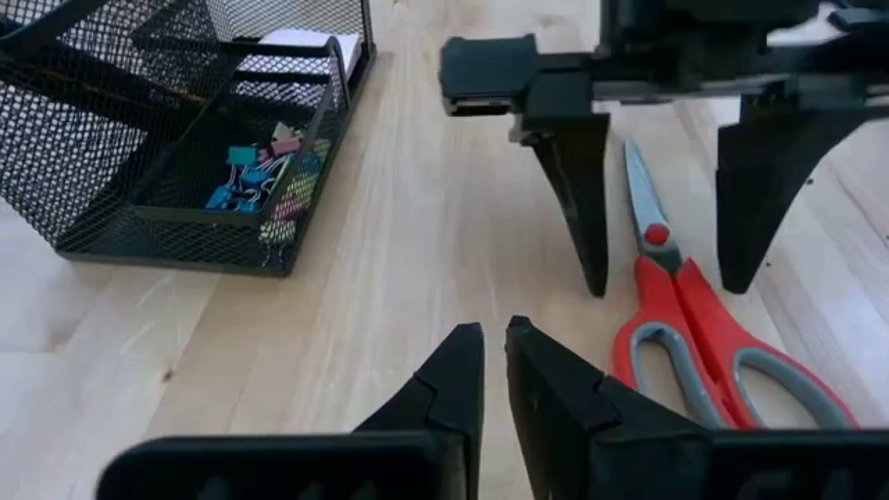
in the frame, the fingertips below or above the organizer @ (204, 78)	below
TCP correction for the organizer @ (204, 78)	14.1 cm to the left, 6.3 cm up
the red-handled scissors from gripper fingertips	10.8 cm
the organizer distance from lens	23.9 cm
